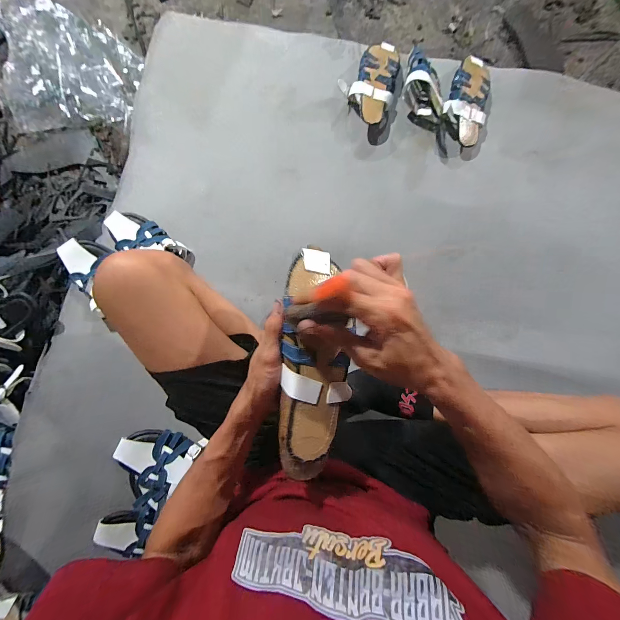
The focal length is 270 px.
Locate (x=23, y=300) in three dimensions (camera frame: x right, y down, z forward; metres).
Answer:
(-0.566, -0.019, 0.525)

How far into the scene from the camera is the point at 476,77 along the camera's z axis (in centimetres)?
64.4

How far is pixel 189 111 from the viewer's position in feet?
2.230

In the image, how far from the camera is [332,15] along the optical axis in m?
0.684

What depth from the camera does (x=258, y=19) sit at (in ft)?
2.283

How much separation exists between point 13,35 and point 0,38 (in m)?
0.067

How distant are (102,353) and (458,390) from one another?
2.344ft

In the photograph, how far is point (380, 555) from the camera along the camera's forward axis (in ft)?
0.830

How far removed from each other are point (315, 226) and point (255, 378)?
605 millimetres

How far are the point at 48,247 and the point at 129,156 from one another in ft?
0.966

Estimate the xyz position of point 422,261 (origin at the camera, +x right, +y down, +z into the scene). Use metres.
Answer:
(0.306, -0.131, 0.719)

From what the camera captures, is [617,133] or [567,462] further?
[617,133]

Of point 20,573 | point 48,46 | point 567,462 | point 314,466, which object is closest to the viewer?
point 314,466

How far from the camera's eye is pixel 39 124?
2.259ft

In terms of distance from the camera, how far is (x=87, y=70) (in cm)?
65.4

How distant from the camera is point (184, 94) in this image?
677 millimetres

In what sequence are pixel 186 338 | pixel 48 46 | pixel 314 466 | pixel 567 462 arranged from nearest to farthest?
pixel 314 466, pixel 186 338, pixel 567 462, pixel 48 46

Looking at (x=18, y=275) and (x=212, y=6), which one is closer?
(x=18, y=275)

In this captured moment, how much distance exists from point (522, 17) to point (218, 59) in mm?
787

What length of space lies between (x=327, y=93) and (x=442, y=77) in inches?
11.12

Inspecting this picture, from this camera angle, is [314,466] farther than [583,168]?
No

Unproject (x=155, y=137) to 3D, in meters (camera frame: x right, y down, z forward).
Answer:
(-0.390, -0.436, 0.670)

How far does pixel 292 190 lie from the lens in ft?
2.523
